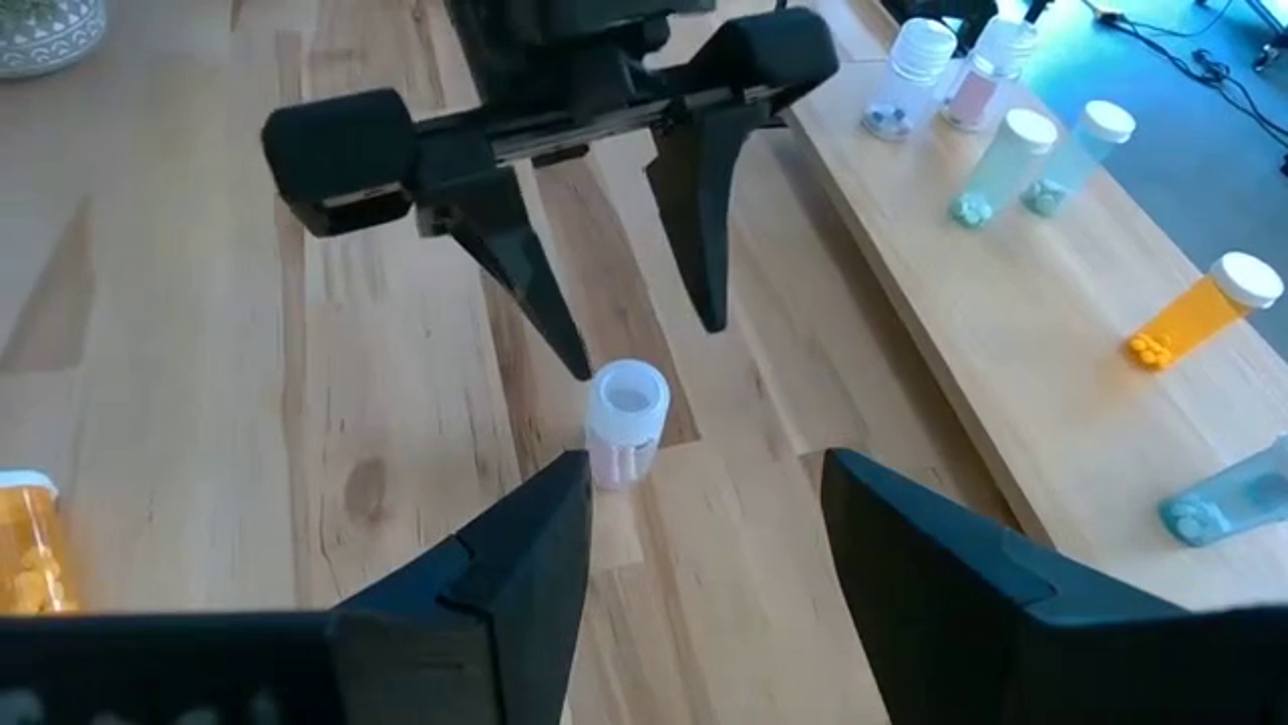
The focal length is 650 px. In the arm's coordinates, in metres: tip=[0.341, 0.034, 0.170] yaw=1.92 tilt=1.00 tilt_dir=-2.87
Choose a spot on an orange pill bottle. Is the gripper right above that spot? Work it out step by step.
Orange pill bottle: pixel (1240, 288)
Going straight down, the gripper lands at: (629, 681)
Offset right in the picture ~ 0.253 m
Offset up in the picture ~ 0.143 m
Picture right, in the arm's axes = (cos(yaw), sin(yaw)) = (cos(1.92), sin(1.92)) = (-0.342, 0.940)
Picture up, in the arm's axes = (-sin(yaw), cos(yaw)) = (-0.940, -0.342)
Move = offset right * picture right + offset up * picture up = 0.253 * (-0.342, 0.940) + 0.143 * (-0.940, -0.342) = (-0.221, 0.189) m
New position = tip + move = (0.341, 0.034) + (-0.221, 0.189) = (0.120, 0.223) m
Length of the move = sqrt((-0.221)**2 + 0.189**2) = 0.291 m
Lined up (within 0.02 m)? 0.291 >= 0.02, so no
